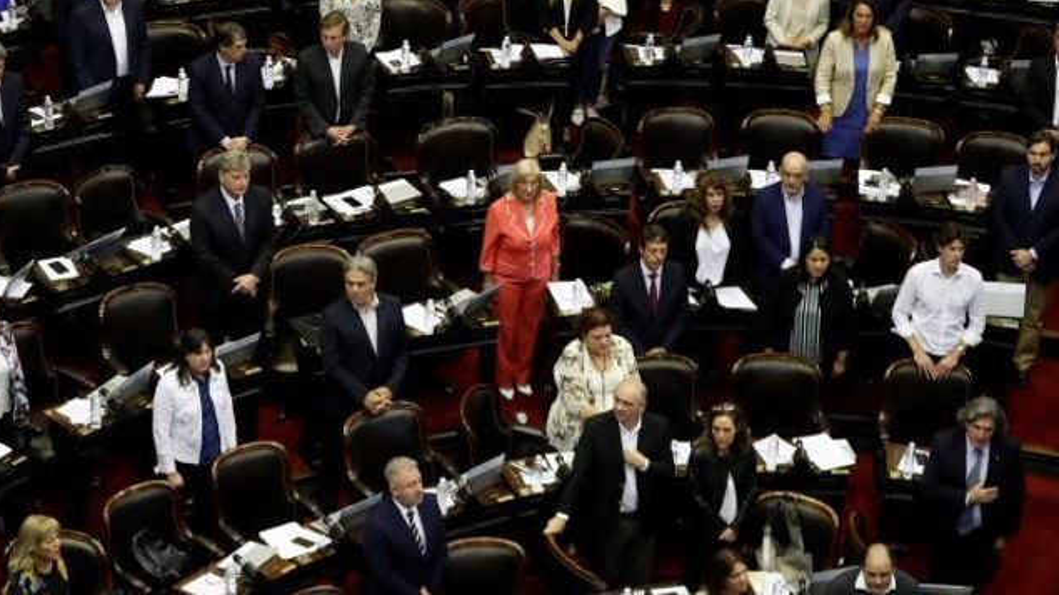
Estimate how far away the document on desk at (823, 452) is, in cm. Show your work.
Edge pixels: (802, 451), (854, 451)
Physical span ≈ 27.2 cm
Span in the image = 854 - 802 = 52 px
Focal length ≈ 2400 px
Depth = focal length * physical span / span in the image = 2400 * 27.2 / 52 = 1255.4 cm
